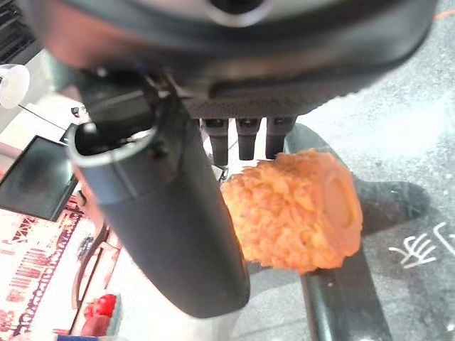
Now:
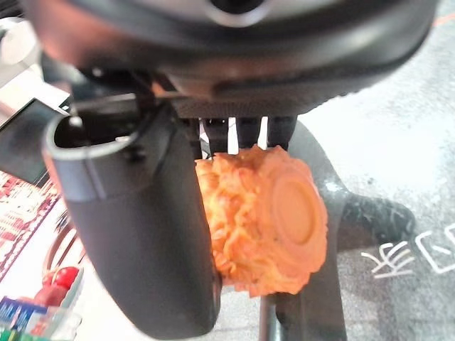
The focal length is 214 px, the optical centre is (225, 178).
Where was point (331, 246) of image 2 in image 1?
hidden
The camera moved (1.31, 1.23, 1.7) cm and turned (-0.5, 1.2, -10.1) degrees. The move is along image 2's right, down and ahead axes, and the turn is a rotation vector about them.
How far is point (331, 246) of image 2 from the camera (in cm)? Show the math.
In image 1: hidden, so can't triangulate
Estimated depth: about 15.6 cm
